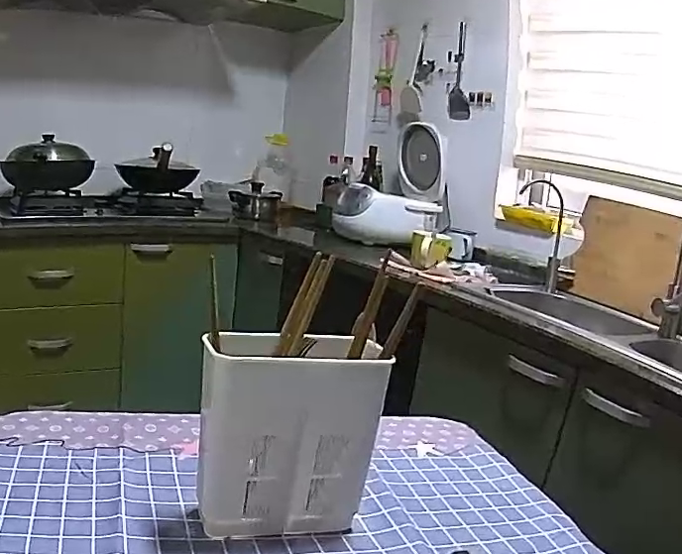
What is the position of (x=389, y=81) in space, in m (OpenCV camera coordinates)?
(0.211, -0.744, 2.257)

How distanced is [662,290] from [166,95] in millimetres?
1923

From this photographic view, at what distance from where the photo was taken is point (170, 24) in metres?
2.30

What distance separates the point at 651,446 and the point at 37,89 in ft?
7.27

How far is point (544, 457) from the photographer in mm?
1072

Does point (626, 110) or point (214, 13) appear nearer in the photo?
point (626, 110)

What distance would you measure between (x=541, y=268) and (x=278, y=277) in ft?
2.58

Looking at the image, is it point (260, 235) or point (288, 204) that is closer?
point (260, 235)

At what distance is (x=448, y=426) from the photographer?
780mm

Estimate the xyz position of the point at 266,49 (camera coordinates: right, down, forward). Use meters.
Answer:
(-0.279, -1.017, 2.575)

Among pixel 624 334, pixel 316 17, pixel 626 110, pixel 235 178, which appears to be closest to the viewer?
pixel 624 334

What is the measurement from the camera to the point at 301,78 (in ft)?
8.46

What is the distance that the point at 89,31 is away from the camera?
6.920ft

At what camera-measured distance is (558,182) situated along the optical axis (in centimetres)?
179.5

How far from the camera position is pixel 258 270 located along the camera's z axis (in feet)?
6.37

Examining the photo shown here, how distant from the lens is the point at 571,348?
104.3cm

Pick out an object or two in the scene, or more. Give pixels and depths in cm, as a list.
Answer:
- white plastic utensil holder [291, 432]: 45.4 cm
- steel sink [680, 346]: 121.1 cm

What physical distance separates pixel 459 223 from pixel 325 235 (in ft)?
1.46
